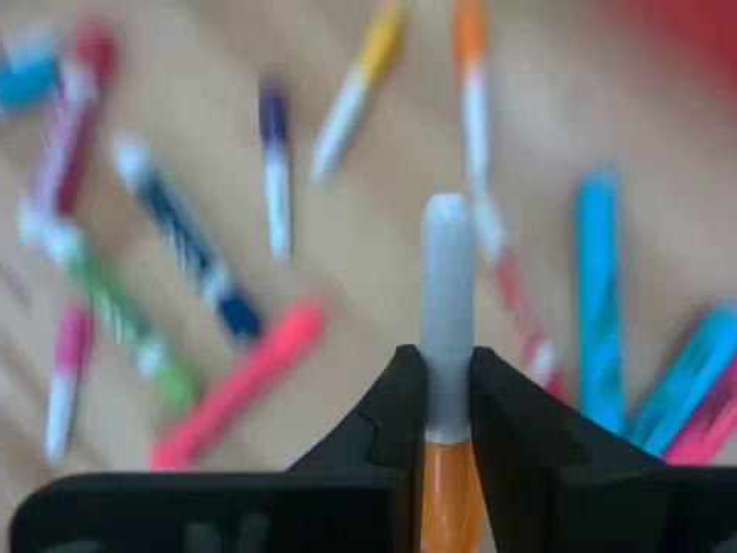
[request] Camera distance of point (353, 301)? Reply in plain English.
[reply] 0.26 m, roughly.
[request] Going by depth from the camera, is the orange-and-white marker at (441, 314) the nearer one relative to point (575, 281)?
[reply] Yes.
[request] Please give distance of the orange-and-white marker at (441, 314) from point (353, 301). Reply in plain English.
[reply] That's roughly 0.16 m.
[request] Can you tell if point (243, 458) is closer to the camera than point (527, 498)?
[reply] No.
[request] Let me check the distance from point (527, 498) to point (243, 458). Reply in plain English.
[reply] Around 0.23 m, point to point.
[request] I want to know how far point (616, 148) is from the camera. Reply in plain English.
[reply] Close to 0.23 m.
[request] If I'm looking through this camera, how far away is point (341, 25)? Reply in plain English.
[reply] 0.26 m from the camera.
